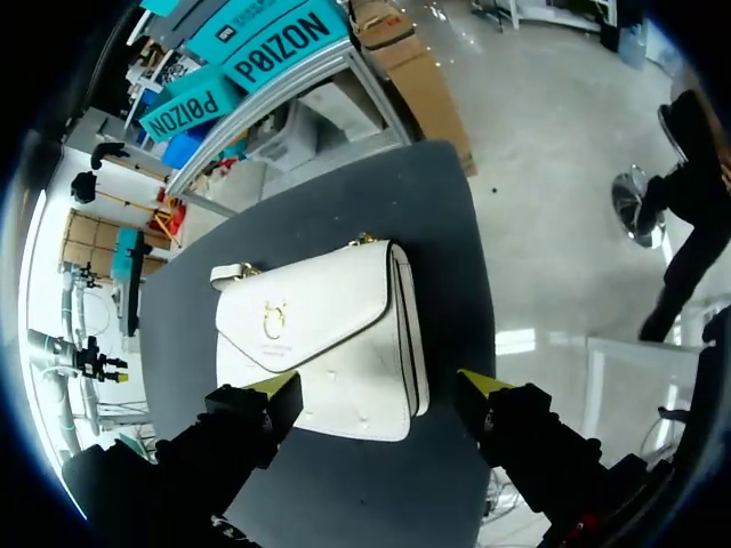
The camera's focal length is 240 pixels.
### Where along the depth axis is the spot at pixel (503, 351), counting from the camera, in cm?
65.0 centimeters.

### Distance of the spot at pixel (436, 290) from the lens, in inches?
7.4 inches.

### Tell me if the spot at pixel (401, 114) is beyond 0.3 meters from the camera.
Yep.

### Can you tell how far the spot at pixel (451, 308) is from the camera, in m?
0.180 meters.

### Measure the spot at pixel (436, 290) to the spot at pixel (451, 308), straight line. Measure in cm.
1.9 centimeters.

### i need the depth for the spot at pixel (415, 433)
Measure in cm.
17.4 centimeters.

